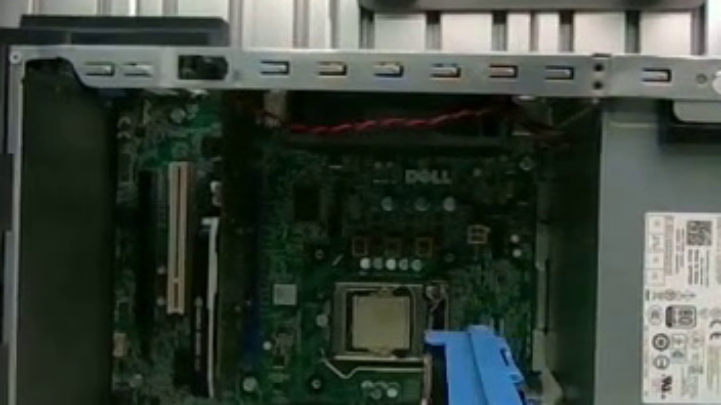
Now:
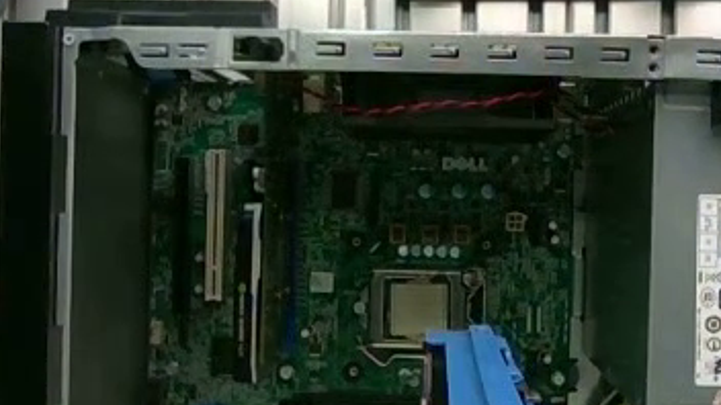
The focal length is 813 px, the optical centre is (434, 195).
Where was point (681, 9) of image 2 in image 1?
[645, 20]
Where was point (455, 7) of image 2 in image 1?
[419, 18]
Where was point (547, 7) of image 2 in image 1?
[512, 18]
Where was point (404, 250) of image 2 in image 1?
[366, 263]
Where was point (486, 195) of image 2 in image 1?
[449, 207]
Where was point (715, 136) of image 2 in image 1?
[663, 153]
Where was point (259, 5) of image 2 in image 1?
[210, 22]
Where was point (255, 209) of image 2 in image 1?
[211, 224]
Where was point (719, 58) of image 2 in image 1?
[665, 76]
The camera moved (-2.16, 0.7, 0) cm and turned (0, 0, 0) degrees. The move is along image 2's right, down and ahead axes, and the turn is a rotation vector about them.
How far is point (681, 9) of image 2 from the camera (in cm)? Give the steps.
Same point in image 1: (645, 20)
Lens distortion: small
Without the rotation = (645, 20) rotated by (0, 0, 0) degrees = (645, 20)
Parallax in x = 645 - 681 = -36 px
Pixels from centre = 645 - 434 = 211 px
Depth = (focal length * move right - pixels from centre * move ahead) / parallax = (813 * (-2.16) - 211 * 0) / (-36) = (-1756.08 - 0) / (-36) = -1756.08 / (-36) = 48.8 cm
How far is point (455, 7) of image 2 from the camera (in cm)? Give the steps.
Same point in image 1: (419, 18)
Lens distortion: small
Without the rotation = (419, 18) rotated by (0, 0, 0) degrees = (419, 18)
Parallax in x = 419 - 455 = -36 px
Pixels from centre = 419 - 434 = -15 px
Depth = (focal length * move right - pixels from centre * move ahead) / parallax = (813 * (-2.16) - (-15) * 0) / (-36) = (-1756.08 - 0) / (-36) = -1756.08 / (-36) = 48.8 cm
